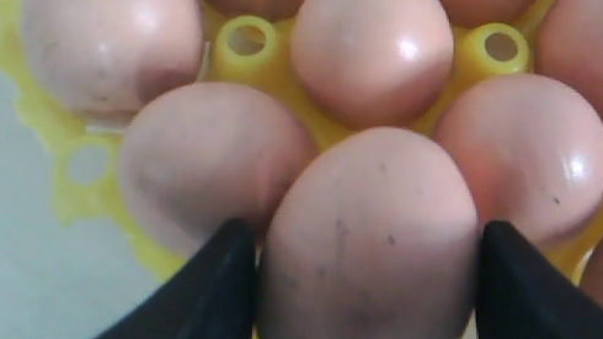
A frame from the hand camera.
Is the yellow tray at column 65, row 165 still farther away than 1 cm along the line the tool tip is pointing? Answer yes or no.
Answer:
yes
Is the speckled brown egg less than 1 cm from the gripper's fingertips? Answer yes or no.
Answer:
no
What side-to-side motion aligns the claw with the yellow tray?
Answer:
left 7.3 cm
